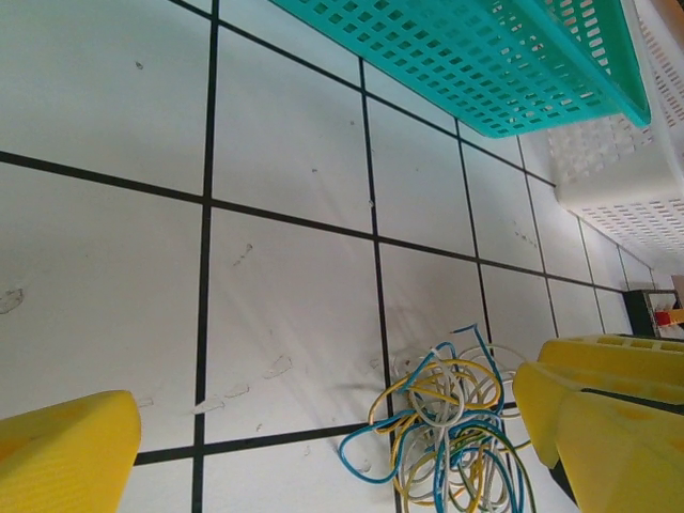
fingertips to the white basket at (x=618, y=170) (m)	0.375
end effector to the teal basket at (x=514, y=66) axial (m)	0.214
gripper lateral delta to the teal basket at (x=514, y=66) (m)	right by 0.104
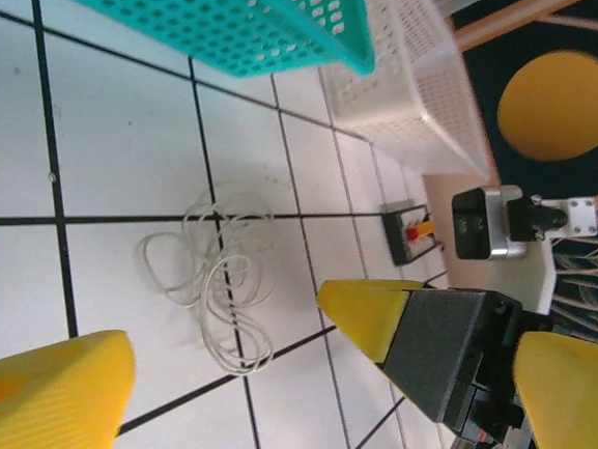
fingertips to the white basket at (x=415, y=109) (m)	0.336
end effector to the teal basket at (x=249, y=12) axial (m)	0.179
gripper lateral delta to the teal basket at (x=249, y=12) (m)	left by 0.040
